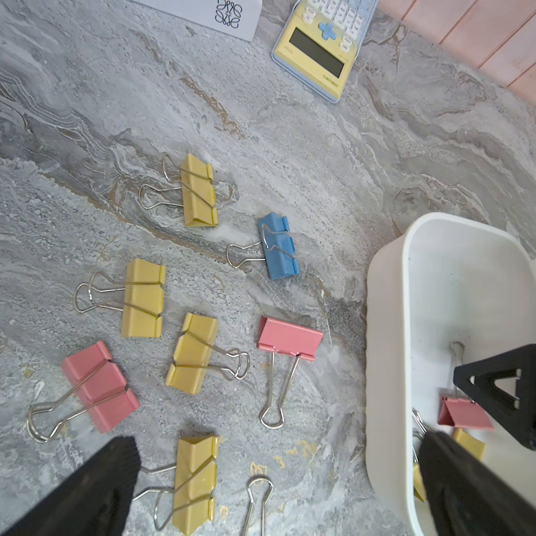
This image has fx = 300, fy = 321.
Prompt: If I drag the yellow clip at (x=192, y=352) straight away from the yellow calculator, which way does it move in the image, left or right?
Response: Left.

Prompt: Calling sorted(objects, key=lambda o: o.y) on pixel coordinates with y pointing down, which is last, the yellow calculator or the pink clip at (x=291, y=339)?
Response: The pink clip.

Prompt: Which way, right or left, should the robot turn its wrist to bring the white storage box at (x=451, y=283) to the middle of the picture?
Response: Right.

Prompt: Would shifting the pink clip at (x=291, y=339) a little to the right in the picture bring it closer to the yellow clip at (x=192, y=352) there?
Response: No.

